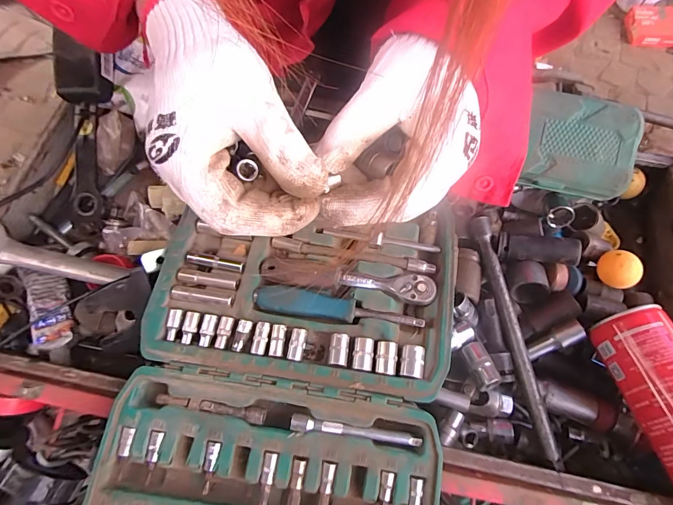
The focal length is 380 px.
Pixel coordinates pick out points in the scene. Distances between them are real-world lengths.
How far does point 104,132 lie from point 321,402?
1.197 ft

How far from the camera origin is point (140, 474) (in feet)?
1.012

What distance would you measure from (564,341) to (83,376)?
0.428 meters

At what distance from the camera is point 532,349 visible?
363mm

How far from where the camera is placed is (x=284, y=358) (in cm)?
31.1

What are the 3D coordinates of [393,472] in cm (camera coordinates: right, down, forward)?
(4.4, 16.2, 28.9)

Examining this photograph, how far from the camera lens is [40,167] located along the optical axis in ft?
1.389

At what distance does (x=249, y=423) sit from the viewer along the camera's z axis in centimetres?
30.2

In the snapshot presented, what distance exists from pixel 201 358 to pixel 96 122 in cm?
29.4

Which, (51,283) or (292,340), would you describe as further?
(51,283)

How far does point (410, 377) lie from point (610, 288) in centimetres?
25.1

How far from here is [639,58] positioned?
134.7 centimetres

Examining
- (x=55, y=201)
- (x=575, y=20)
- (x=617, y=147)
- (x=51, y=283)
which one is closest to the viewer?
(x=575, y=20)

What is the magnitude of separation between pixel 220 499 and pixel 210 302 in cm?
14.7

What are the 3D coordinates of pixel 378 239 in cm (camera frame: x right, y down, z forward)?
(4.1, -1.3, 35.6)

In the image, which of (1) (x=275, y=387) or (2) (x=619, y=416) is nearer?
(1) (x=275, y=387)

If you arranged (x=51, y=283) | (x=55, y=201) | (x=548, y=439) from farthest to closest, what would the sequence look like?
(x=55, y=201) > (x=51, y=283) > (x=548, y=439)

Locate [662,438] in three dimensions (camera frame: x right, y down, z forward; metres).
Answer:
(0.252, 0.143, 0.283)

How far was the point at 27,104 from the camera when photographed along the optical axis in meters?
1.366

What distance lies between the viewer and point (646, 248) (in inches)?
17.03

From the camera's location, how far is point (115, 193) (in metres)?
0.463

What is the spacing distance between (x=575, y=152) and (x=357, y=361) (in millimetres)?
299

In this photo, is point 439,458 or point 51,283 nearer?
point 439,458
